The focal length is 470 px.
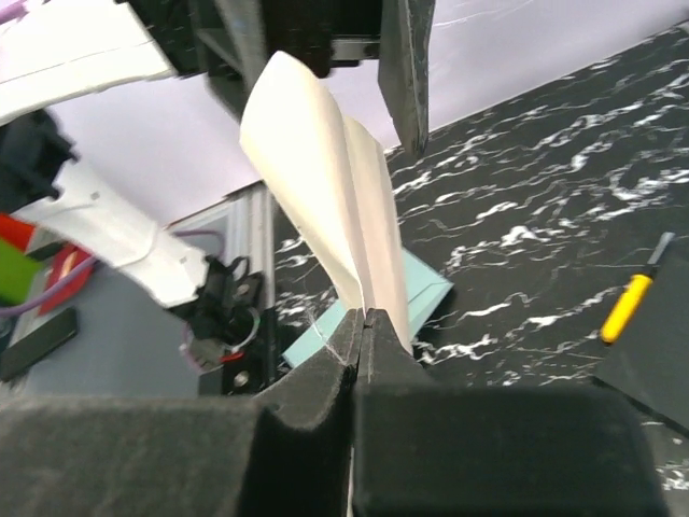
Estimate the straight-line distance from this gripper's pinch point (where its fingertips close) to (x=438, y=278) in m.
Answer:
0.466

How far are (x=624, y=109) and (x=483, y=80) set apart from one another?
225 mm

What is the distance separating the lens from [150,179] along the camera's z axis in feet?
2.799

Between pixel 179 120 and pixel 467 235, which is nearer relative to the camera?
pixel 467 235

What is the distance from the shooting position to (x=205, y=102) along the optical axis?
74.9 cm

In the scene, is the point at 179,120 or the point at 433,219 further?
the point at 179,120

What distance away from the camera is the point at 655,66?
0.634 m

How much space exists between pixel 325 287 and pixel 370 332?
1.857 ft

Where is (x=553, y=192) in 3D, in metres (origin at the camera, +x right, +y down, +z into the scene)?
(0.278, -0.088, 0.597)

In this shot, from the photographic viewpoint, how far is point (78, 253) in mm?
1023

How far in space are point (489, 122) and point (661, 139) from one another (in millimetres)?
245

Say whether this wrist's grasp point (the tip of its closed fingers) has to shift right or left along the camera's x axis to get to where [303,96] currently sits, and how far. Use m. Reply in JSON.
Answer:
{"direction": "left", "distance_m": 0.019}

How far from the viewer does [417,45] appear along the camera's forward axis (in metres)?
0.180

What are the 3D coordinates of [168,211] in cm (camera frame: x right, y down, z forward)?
(-33.1, -8.8, 91.9)

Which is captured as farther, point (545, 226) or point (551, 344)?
point (545, 226)

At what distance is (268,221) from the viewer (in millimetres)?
823

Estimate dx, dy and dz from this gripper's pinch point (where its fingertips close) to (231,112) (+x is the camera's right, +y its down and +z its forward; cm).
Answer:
(-5.6, -8.3, 6.2)

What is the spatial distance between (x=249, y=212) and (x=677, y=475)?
0.720 meters

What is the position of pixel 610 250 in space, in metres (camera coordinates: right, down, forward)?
(0.312, -0.009, 0.518)

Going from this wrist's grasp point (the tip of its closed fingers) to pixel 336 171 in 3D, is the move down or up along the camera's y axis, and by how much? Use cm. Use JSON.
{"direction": "up", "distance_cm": 4.5}

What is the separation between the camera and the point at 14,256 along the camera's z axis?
2.269 metres

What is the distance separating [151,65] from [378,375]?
30.8cm

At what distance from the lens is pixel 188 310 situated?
23.38 inches

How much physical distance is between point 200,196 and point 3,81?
55.4 cm

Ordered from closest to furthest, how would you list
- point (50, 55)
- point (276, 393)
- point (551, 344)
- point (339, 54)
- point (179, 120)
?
1. point (276, 393)
2. point (339, 54)
3. point (50, 55)
4. point (551, 344)
5. point (179, 120)

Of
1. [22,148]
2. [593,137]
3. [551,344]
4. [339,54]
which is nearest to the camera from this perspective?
[339,54]

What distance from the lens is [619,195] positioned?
55.1 centimetres
